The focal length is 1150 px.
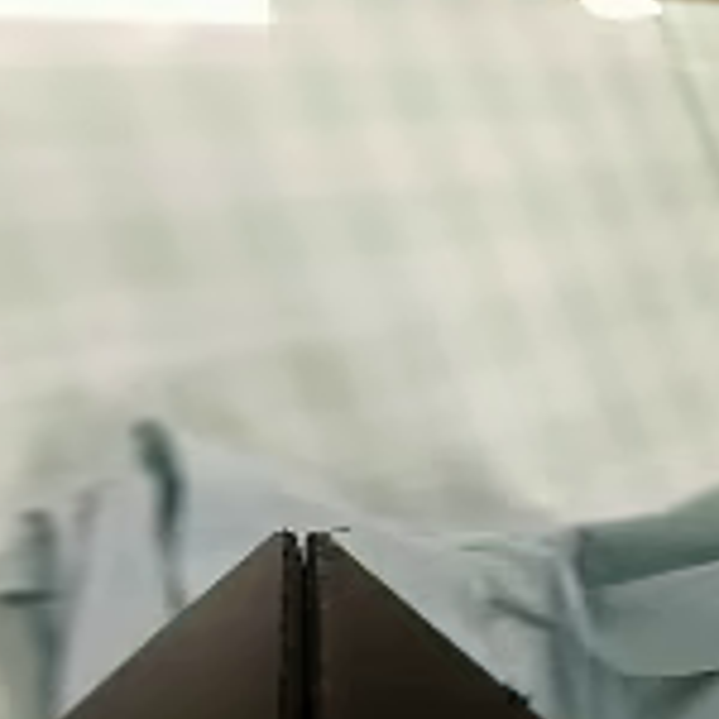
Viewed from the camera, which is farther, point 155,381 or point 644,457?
point 644,457

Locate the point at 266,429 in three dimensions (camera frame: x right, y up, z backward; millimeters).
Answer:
(-46, -34, -568)

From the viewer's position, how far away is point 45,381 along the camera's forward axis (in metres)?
0.503

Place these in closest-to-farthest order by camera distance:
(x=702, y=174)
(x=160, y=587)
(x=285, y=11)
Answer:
(x=160, y=587) < (x=285, y=11) < (x=702, y=174)

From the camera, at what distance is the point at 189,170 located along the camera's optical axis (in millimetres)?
588

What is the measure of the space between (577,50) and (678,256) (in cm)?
16.4

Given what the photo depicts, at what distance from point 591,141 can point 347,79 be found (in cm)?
21.3

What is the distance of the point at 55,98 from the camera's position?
1.810 ft

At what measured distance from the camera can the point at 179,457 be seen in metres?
0.533

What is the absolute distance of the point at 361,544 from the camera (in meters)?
0.572

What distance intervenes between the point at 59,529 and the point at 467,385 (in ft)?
0.864

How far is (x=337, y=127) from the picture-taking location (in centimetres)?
66.3

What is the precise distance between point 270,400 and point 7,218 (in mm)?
154

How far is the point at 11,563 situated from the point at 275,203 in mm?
243

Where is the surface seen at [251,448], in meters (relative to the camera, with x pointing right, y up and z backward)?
(-0.053, -0.043, -0.559)

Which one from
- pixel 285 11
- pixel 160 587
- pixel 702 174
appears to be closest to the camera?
pixel 160 587

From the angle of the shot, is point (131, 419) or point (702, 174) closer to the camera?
point (131, 419)

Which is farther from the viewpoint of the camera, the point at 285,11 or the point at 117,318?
the point at 285,11

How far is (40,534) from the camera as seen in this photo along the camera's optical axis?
1.578 ft

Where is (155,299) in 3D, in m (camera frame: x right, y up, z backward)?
(-0.098, 0.029, -0.551)

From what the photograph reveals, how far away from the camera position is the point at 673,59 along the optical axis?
909 mm

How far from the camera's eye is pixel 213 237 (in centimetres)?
58.4

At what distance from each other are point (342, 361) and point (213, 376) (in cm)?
8.1
